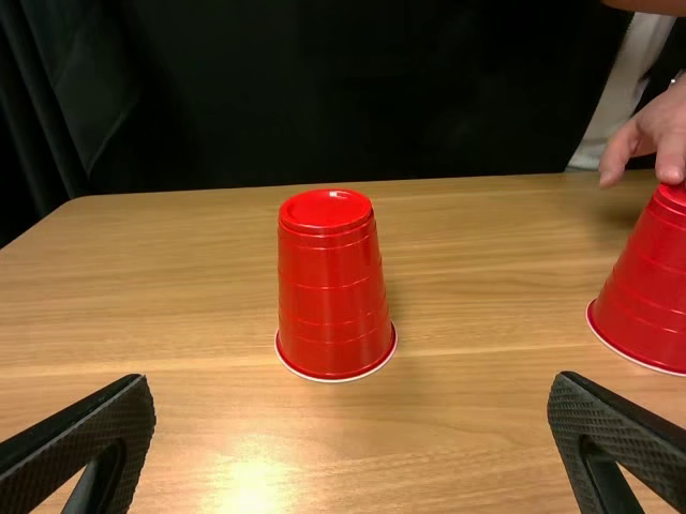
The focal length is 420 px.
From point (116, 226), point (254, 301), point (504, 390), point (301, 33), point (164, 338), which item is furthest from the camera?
point (301, 33)

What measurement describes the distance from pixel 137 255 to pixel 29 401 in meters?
0.20

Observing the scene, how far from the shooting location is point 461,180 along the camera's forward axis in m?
0.60

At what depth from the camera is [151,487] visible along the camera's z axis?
233 millimetres

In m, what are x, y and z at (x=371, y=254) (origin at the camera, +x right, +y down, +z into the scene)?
(0.016, 0.000, 0.275)

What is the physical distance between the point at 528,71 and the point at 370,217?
1.569ft

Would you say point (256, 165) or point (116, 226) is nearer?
point (116, 226)

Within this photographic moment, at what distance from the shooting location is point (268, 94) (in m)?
0.66

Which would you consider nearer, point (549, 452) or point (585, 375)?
point (549, 452)

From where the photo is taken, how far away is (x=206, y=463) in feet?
0.80

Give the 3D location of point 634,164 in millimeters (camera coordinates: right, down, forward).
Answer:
(444, -140, 641)

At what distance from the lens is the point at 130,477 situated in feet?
0.24

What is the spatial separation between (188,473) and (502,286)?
0.950 ft

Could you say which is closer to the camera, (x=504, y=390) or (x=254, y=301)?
(x=504, y=390)

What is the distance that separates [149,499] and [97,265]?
0.29 meters

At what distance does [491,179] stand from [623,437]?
57.9cm

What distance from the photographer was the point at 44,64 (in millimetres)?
642

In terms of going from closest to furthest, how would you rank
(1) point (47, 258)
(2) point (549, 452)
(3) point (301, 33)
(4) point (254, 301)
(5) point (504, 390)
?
(2) point (549, 452)
(5) point (504, 390)
(4) point (254, 301)
(1) point (47, 258)
(3) point (301, 33)

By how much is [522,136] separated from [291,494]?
0.61 metres

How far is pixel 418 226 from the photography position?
488 mm

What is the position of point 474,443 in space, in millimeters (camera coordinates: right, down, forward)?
(76, 113, 248)

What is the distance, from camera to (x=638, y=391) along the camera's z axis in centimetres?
27.5

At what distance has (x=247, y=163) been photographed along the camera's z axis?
717 millimetres
